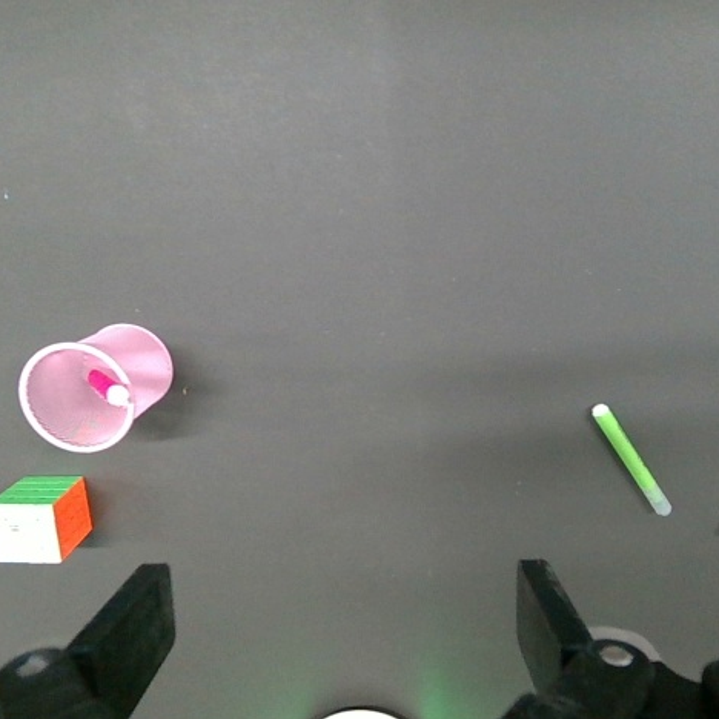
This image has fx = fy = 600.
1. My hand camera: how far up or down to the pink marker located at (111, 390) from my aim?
Up: 1.0 inches
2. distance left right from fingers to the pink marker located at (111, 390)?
Left: 7.7 inches
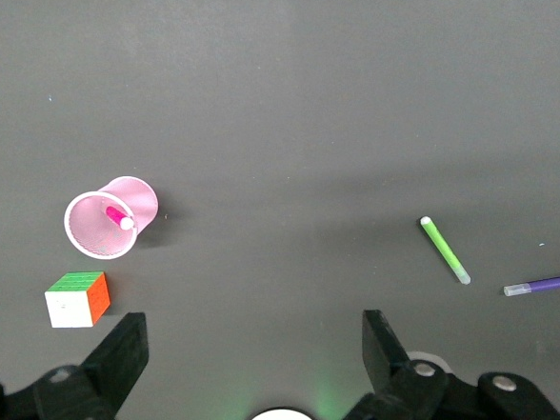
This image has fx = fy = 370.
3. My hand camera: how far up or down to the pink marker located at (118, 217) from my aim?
Up: 0.3 inches
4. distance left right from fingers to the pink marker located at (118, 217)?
Left: 7.6 inches
